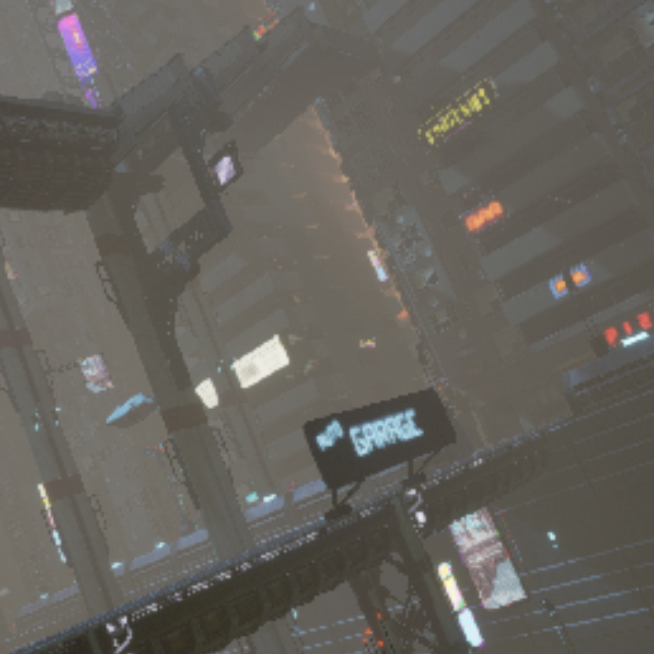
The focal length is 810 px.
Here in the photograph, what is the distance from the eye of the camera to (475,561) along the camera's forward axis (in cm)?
4221

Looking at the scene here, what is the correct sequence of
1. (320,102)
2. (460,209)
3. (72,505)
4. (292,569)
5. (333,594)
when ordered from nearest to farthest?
(292,569), (72,505), (333,594), (460,209), (320,102)

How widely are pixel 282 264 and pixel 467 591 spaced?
106 feet

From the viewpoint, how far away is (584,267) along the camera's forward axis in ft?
156

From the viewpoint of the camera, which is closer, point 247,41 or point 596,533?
point 596,533

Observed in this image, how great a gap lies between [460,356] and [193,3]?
4156cm

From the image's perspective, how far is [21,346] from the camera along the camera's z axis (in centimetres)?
4439

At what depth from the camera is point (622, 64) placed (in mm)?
49032

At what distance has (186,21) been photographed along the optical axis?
7167 centimetres

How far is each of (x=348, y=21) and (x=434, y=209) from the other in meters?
14.9

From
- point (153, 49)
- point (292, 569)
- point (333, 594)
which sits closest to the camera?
point (292, 569)

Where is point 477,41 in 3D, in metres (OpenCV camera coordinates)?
(8.50, -16.62, 50.41)

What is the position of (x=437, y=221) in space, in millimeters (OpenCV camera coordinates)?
(6985, -6845, 56024)

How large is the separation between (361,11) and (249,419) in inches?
1152

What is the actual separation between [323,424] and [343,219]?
53.6 metres

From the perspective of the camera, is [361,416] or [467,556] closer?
[361,416]

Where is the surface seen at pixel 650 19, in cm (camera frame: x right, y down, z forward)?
(1725, -1664, 4800)

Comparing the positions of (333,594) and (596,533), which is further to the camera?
(333,594)

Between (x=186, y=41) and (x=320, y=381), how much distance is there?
105 feet

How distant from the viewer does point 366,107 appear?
186 feet

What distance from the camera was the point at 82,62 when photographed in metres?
72.3

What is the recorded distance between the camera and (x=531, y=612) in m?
40.6

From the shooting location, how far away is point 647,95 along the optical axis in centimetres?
4839
